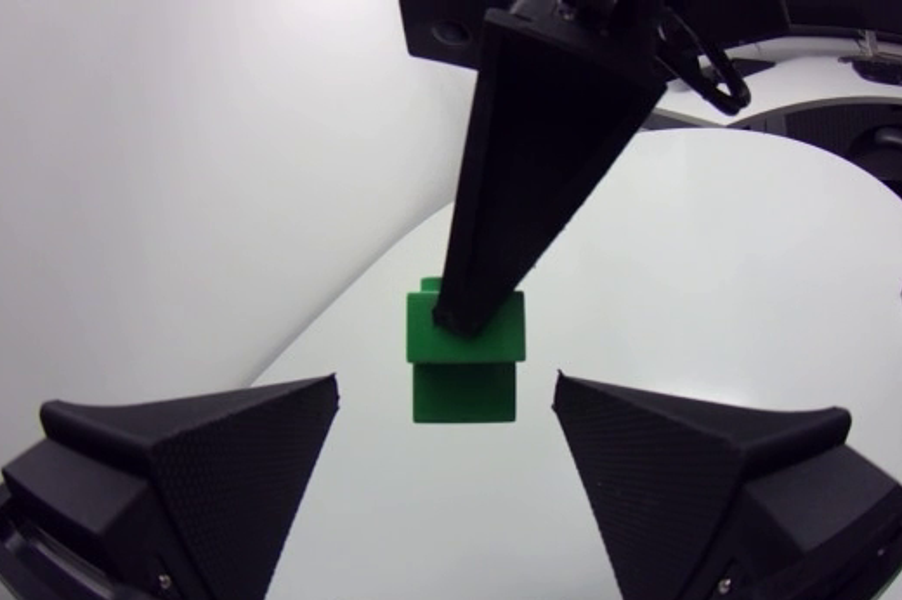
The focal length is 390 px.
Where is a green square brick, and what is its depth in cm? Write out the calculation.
Pixel: (464, 392)
Edges: (413, 392), (514, 392)
Size in the image = 514 - 413 = 101 px
Physical size ≈ 2.9 cm
Depth = focal length × physical size / size in the image = 390 × 2.9 / 101 = 11.2 cm
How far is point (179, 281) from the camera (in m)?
0.538
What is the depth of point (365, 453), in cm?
39.3
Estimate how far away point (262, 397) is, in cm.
7.4
